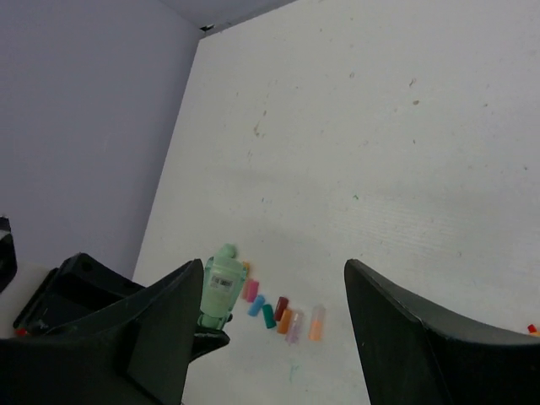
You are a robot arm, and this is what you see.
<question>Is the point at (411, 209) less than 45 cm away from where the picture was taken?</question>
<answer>yes</answer>
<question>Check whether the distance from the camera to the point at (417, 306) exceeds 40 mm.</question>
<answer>yes</answer>
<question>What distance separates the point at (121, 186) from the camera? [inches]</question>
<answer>29.2 in</answer>
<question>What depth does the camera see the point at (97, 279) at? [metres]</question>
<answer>0.238 m</answer>
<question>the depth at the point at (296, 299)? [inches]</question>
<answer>16.7 in</answer>
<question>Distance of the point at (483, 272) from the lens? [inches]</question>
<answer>11.5 in</answer>
